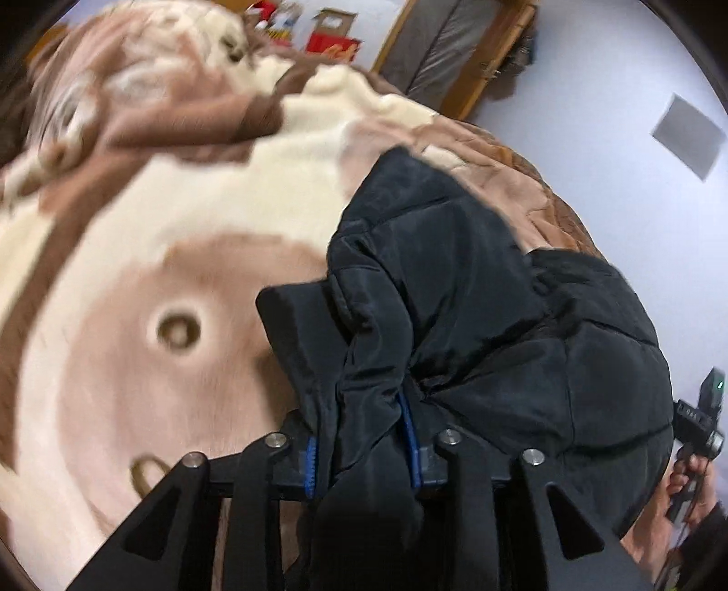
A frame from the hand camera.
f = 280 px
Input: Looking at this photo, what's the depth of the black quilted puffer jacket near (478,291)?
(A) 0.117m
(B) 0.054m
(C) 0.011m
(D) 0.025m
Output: A
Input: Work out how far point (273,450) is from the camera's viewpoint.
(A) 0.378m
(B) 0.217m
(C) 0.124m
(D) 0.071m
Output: D
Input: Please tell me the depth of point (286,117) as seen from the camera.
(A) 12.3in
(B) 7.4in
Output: A
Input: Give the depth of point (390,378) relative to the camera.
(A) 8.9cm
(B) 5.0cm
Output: A
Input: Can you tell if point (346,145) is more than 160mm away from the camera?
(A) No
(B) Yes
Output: B
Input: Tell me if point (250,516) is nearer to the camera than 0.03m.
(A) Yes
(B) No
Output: B
